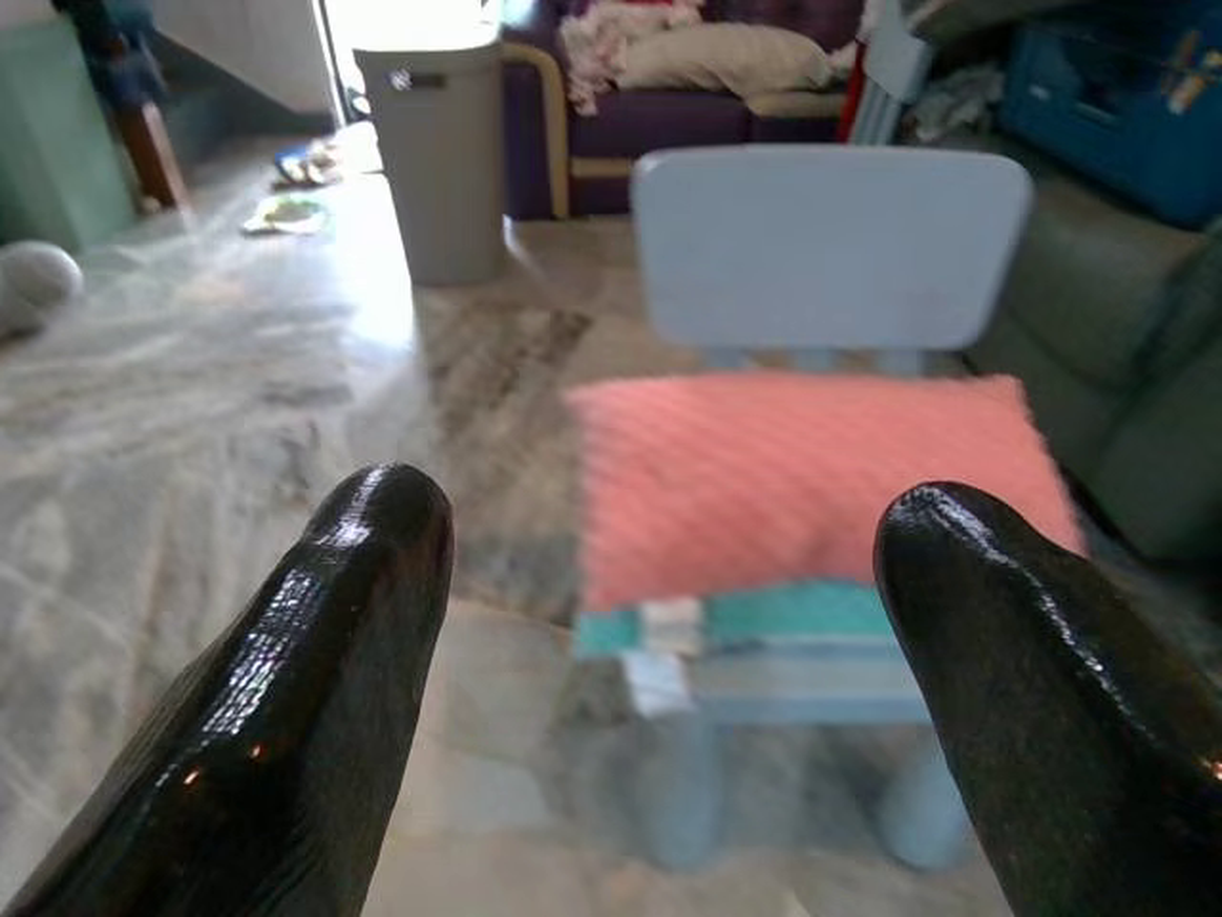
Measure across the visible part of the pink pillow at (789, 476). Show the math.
True size ≈ 39.8 cm
Endpoints: (585, 498), (1042, 450)
Apparent size = √((1042 − 585)² + (498 − 450)²) = 460 px
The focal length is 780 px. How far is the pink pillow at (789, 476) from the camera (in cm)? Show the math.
Depth = focal length × true size / apparent size = 780 × 39.8 / 460 = 67.5 cm
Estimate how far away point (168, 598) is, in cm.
111.2
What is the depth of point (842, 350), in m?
0.796
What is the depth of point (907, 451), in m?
0.640
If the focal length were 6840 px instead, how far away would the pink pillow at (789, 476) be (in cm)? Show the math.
Depth = focal length × true size / apparent size = 6840 × 39.8 / 460 = 591.8 cm
